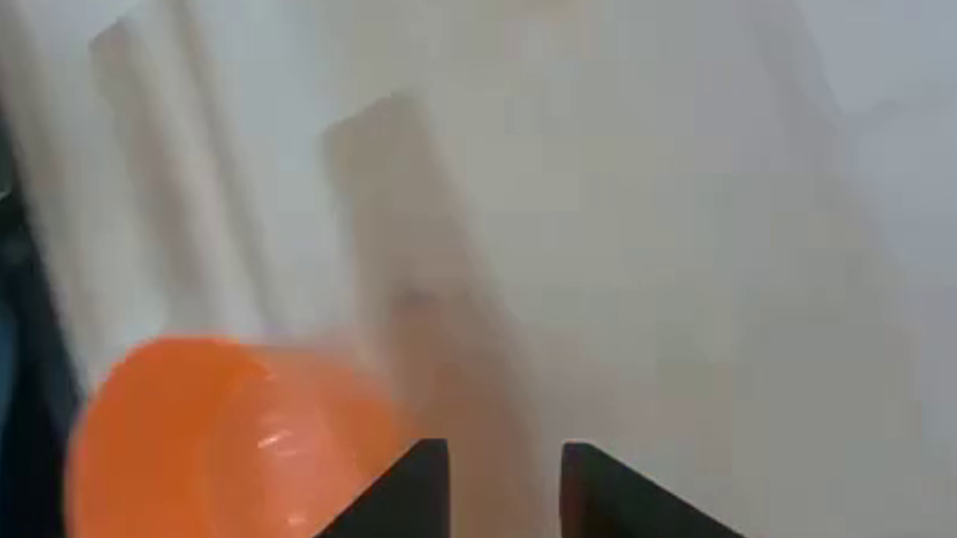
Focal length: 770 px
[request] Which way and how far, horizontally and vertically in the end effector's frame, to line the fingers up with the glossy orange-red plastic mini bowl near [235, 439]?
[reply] left by 8.2 centimetres, then down by 7.3 centimetres
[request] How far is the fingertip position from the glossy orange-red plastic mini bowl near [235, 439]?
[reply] 18.2 centimetres
